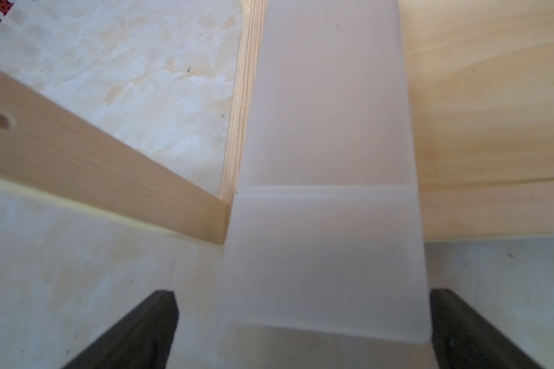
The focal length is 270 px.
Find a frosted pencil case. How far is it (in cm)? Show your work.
Position in the image: (327, 99)
Edge pixels: (244, 142), (411, 125)
Size in the image = √((411 - 244)² + (142 - 125)²) = 168 px
Physical size ≈ 7.0 cm
Depth = focal length × physical size / size in the image = 270 × 7.0 / 168 = 11.2 cm
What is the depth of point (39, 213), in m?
0.20
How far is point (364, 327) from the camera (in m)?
0.08
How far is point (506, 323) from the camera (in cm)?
11.4
